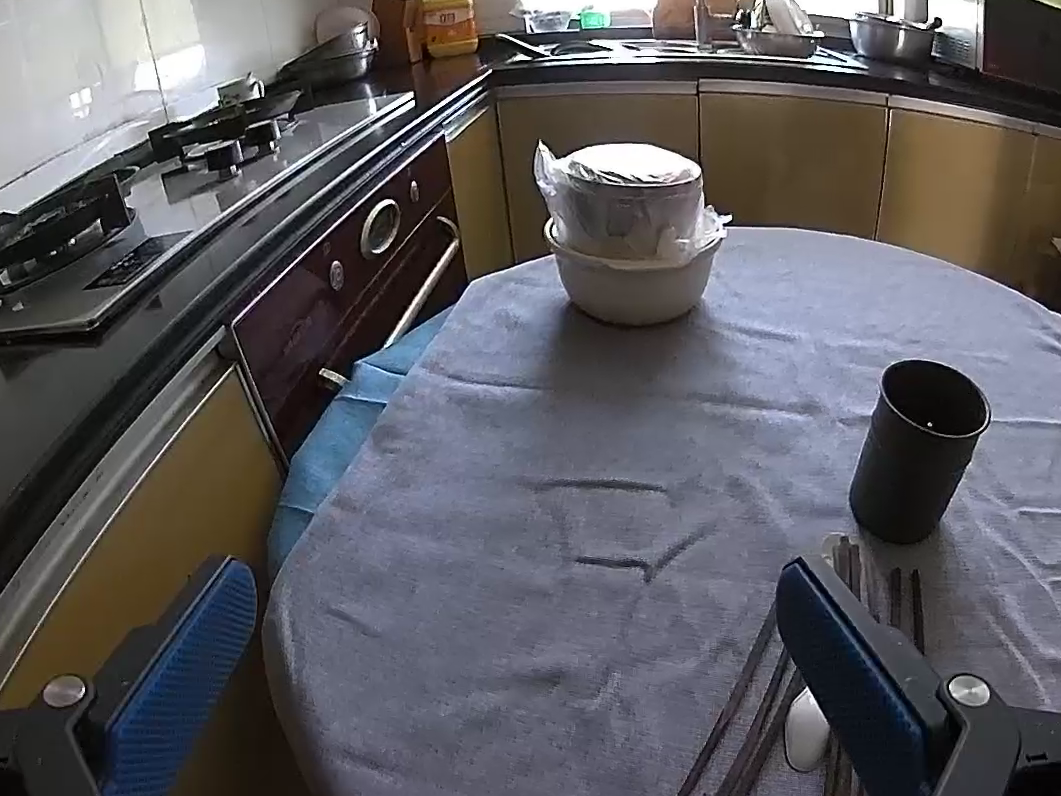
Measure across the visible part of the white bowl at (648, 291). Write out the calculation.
True size ≈ 14.8 cm
Edges: (558, 270), (706, 282)
Size in pixels = √((706 − 558)² + (282 − 270)²) = 148 px
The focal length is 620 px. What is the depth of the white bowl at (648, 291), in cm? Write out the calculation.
Depth = focal length × true size ÷ size in pixels = 620 × 14.8 ÷ 148 = 62.0 cm
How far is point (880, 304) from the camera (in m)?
0.603
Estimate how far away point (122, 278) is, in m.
0.421
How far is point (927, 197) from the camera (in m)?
1.109
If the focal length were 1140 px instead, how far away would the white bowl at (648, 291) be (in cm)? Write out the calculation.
Depth = focal length × true size ÷ size in pixels = 1140 × 14.8 ÷ 148 = 114.0 cm
